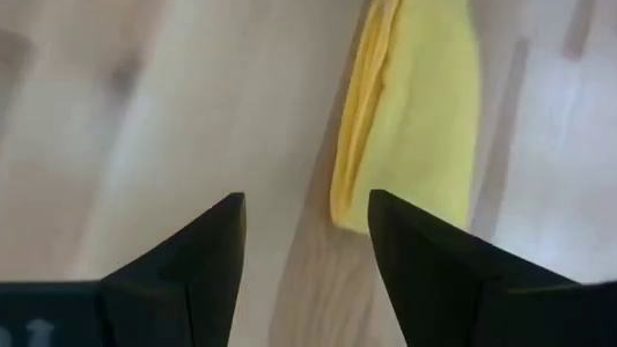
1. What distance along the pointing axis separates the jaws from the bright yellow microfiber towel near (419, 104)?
~7.8 centimetres
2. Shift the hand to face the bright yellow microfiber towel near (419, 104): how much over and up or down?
6.1 centimetres to the right, 1.2 centimetres up
